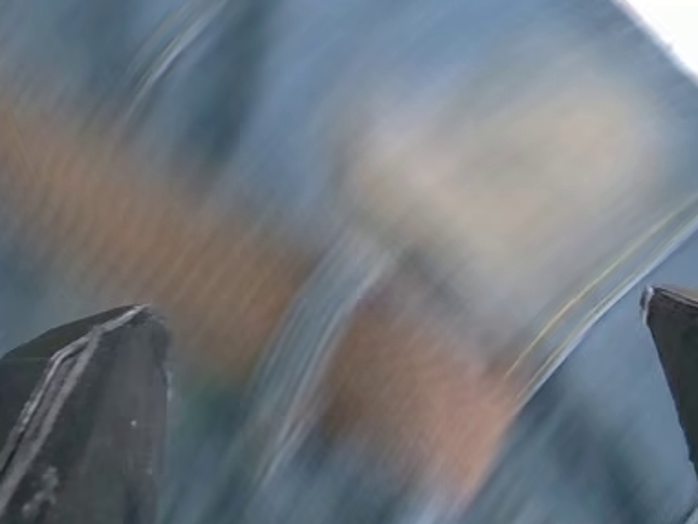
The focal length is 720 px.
estimated depth of pixel (162, 330): 101 mm
closest between pixel (369, 33) and pixel (687, 305): pixel (687, 305)
pixel (495, 268) depth: 242 mm
nearest to cam (pixel (123, 319)|pixel (497, 513)): pixel (123, 319)
estimated 3D distance, pixel (556, 109) to pixel (123, 319): 238 mm
